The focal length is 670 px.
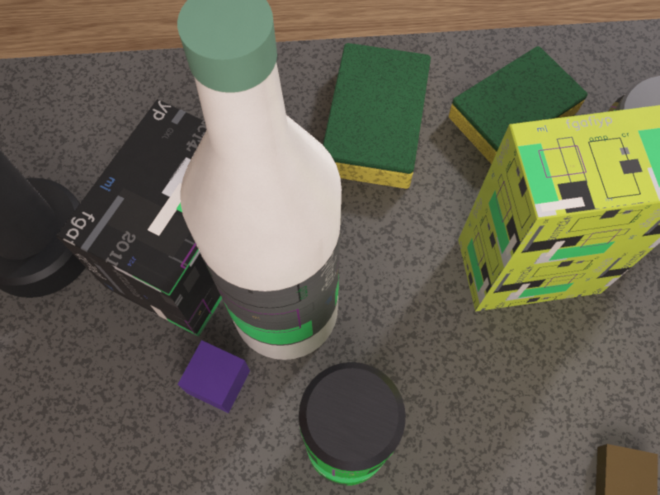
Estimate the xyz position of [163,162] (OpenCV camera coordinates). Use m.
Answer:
(-0.105, -0.054, 0.424)

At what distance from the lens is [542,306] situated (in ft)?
1.602

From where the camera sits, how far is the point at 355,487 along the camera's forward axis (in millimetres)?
441

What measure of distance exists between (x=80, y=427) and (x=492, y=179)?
31.8cm

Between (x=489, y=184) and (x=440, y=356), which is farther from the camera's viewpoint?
(x=440, y=356)

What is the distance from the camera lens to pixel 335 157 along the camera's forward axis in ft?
1.646

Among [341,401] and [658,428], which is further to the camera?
[658,428]

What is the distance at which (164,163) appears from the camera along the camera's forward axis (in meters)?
0.424

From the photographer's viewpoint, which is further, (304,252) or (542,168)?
(542,168)

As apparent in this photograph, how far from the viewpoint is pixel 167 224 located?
16.05 inches

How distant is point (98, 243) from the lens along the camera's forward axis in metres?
0.403

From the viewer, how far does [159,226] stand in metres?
0.407

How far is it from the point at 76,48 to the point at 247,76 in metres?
1.341

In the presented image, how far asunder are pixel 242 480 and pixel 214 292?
12.7 centimetres

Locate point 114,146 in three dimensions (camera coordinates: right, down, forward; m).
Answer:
(-0.174, -0.082, 0.541)

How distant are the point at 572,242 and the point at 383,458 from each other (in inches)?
6.45

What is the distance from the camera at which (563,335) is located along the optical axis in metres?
0.480
